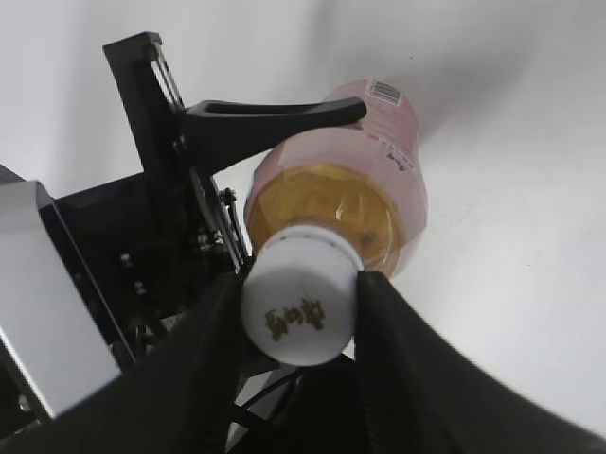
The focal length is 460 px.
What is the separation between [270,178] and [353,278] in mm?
49

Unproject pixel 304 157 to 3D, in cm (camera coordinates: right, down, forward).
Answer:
(0.0, -1.6, 13.8)

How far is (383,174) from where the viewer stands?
0.447ft

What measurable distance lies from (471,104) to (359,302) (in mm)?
208

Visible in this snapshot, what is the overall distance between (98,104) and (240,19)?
0.543 feet

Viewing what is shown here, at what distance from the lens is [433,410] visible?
0.064 metres

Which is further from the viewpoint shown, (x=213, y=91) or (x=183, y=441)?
(x=213, y=91)

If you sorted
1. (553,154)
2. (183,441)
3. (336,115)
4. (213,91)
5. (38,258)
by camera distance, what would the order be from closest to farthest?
1. (183,441)
2. (38,258)
3. (336,115)
4. (553,154)
5. (213,91)

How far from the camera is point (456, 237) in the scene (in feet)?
0.974

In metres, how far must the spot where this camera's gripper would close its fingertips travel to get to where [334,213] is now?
0.028

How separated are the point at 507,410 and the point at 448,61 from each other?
24.8cm

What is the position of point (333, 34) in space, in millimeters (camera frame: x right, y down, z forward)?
(19, -115, 304)

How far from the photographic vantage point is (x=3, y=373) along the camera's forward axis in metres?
0.133

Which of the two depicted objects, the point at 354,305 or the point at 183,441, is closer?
the point at 183,441

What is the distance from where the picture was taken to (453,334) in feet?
1.023

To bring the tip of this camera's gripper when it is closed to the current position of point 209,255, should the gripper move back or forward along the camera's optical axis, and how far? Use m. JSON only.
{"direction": "forward", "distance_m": 0.053}

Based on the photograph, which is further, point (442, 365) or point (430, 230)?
point (430, 230)

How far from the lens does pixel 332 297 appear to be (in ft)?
0.313

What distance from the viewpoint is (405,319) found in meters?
0.092

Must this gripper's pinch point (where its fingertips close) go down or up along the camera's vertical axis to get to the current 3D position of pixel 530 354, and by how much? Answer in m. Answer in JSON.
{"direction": "down", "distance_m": 0.064}

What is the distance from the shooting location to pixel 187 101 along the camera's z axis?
0.373 meters

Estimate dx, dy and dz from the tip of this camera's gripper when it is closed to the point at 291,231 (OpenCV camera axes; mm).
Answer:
(-2, -21, -15)

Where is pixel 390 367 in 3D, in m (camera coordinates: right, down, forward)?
(0.015, 0.028, 0.083)

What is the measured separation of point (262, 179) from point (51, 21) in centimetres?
38.9

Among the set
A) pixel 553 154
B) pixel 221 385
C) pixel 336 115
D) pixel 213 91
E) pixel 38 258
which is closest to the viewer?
pixel 221 385

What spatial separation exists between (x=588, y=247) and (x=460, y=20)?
14.8 centimetres

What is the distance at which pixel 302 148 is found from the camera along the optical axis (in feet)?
0.472
